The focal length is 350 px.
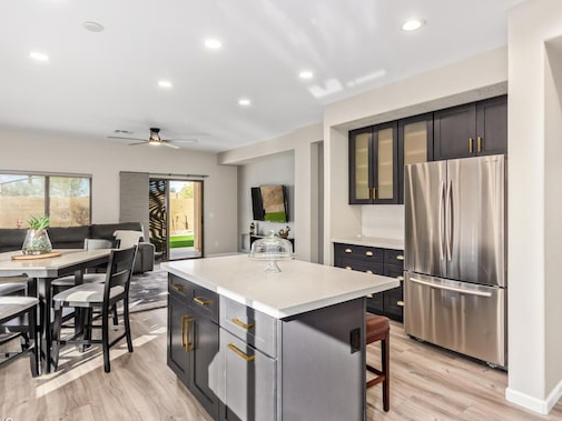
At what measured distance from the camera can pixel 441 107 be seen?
11.4 ft

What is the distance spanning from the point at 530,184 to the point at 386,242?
1.96m

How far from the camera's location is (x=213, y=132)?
6.54m

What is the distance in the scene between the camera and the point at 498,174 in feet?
8.86

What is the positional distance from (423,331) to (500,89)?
2.30 metres

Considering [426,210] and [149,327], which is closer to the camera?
[426,210]

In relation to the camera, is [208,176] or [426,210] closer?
[426,210]

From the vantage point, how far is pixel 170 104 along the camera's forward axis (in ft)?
15.6

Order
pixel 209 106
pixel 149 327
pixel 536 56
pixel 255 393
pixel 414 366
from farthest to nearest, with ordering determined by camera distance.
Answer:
pixel 209 106, pixel 149 327, pixel 414 366, pixel 536 56, pixel 255 393

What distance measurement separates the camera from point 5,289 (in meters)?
3.29

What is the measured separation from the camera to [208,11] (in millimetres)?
2435

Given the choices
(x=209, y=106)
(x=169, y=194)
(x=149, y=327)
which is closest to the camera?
(x=149, y=327)

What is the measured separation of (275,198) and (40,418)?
5782mm

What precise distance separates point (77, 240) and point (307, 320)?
21.9 ft

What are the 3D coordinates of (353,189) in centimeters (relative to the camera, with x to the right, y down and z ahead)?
(96, -28, 458)

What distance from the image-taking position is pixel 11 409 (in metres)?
2.32

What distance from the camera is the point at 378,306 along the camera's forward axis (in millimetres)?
4051

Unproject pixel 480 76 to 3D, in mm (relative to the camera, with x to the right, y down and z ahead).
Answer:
(1745, -1179, 2980)

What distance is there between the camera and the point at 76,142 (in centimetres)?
724

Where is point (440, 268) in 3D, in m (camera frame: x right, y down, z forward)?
(1.45, 0.53, 3.13)

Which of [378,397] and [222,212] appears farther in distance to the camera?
[222,212]

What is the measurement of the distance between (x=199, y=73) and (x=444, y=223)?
112 inches

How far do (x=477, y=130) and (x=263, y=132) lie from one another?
4045mm
